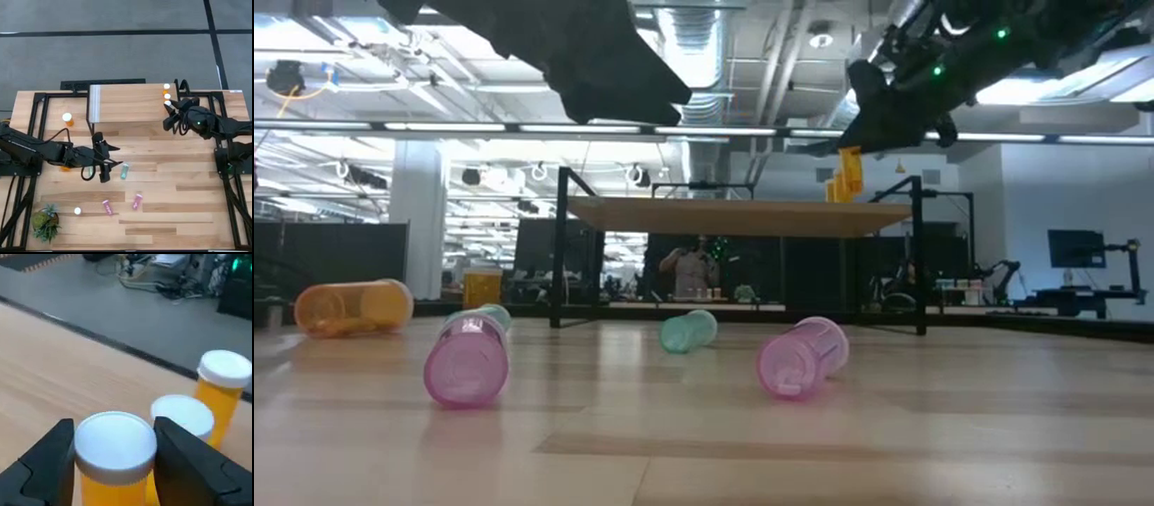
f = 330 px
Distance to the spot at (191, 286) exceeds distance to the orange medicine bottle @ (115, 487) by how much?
About 2.75 meters
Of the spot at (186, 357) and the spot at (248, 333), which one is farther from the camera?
The spot at (248, 333)
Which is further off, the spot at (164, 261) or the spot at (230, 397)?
The spot at (164, 261)
